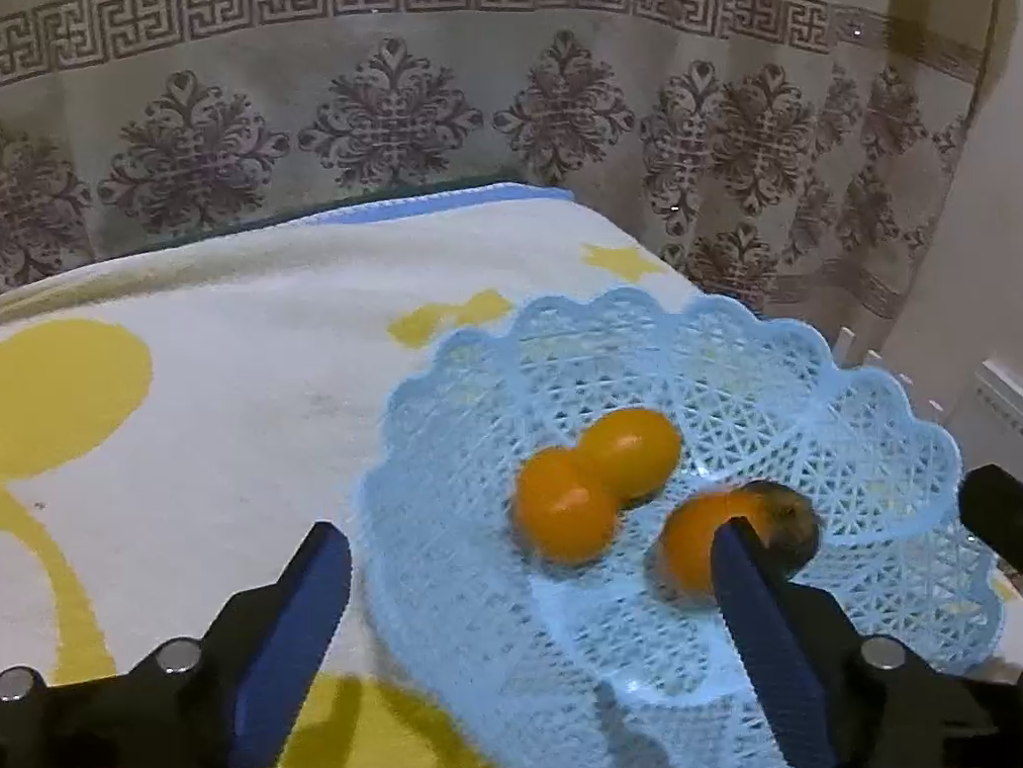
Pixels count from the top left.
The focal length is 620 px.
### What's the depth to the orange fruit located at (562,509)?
20.0 cm

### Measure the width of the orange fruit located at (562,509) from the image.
3.9 cm

